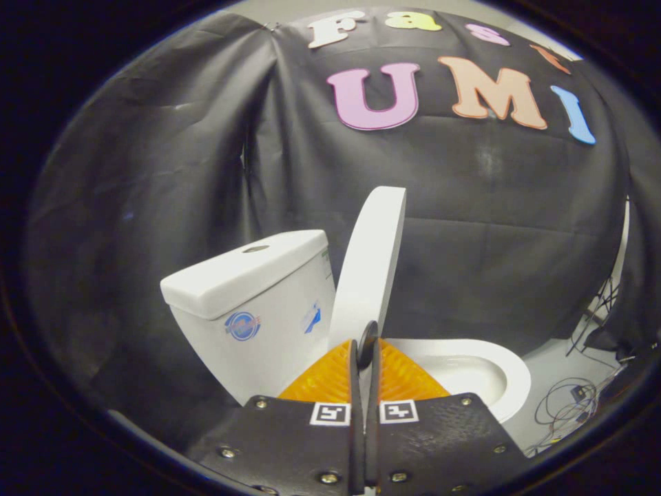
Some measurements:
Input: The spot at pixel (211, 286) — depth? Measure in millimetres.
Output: Looks like 218 mm.
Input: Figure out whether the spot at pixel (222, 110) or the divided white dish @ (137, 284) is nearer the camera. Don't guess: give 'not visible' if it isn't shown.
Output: not visible
